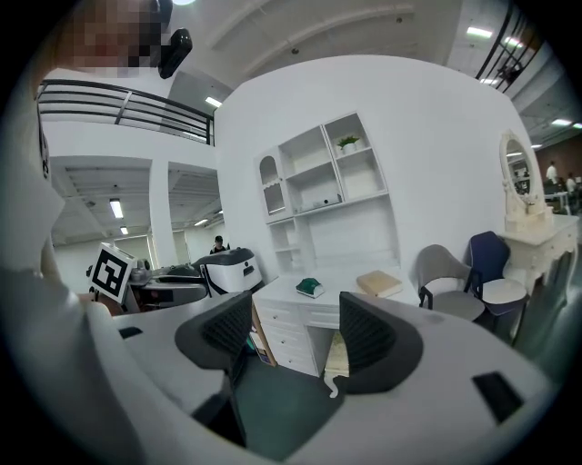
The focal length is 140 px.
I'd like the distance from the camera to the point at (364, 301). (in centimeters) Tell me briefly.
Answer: I'd say 7 centimetres.
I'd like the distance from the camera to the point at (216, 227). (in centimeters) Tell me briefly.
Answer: I'd say 584 centimetres.
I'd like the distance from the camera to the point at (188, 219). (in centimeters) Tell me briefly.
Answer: I'd say 515 centimetres.
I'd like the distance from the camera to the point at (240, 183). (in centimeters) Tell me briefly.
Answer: I'd say 171 centimetres.
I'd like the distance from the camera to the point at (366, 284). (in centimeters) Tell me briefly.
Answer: I'd say 65 centimetres.
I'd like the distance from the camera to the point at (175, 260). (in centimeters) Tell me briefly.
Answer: I'd say 132 centimetres.
